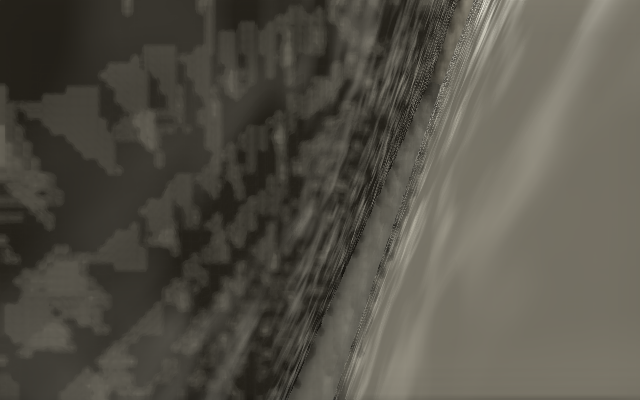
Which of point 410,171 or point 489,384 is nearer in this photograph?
point 489,384

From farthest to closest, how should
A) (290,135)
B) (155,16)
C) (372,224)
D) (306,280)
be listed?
(372,224) > (306,280) > (290,135) > (155,16)

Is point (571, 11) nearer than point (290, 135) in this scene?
Yes

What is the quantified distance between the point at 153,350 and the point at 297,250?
0.513ft

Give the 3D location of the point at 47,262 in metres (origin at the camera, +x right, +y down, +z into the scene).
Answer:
(-0.052, 0.012, 0.063)

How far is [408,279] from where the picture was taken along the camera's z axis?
196 millimetres

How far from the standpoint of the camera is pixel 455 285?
0.092 m

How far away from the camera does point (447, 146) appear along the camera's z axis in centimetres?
26.0

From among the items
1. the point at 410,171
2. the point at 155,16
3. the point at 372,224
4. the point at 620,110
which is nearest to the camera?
the point at 620,110

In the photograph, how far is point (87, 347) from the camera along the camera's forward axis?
0.266ft

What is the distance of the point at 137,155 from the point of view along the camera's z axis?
0.245ft

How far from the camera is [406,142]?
4.982ft

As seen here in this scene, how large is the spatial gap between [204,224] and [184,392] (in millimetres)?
88

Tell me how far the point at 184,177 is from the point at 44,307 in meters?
0.042

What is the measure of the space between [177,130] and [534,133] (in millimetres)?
85

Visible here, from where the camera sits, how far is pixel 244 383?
0.826 ft

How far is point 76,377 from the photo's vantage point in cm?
8.1

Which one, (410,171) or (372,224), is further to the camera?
(410,171)

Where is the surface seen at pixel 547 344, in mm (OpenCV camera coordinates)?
(28, 18, 42)

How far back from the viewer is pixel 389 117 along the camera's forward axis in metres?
0.571

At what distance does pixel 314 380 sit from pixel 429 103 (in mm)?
1689

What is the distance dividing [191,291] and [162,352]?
0.022 meters

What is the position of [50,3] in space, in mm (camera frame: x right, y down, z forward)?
(-40, -29, 49)
